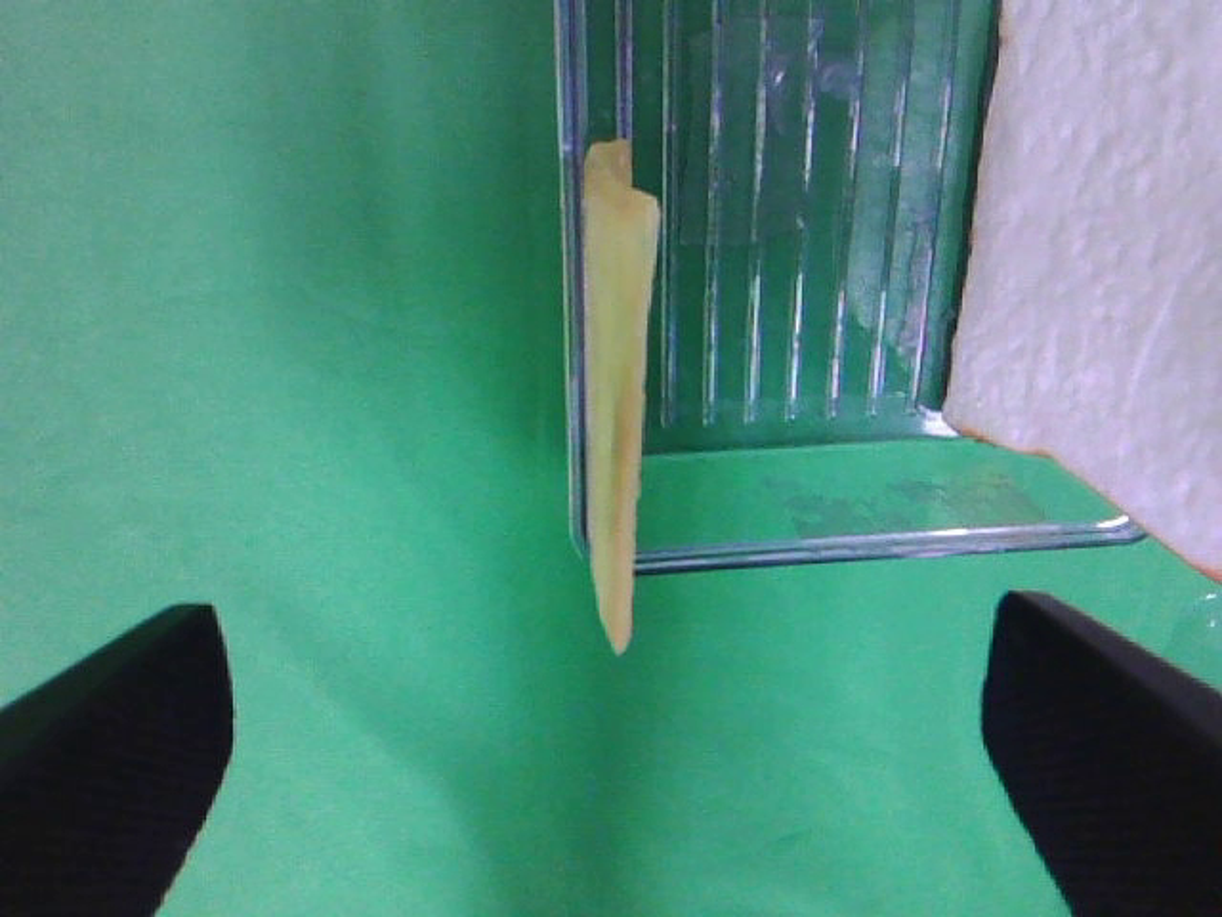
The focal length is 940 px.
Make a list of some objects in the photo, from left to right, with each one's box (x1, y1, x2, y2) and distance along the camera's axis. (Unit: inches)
1. clear plastic tray: [556, 0, 1142, 573]; 9.0 in
2. white foam sheet: [945, 0, 1222, 577]; 7.7 in

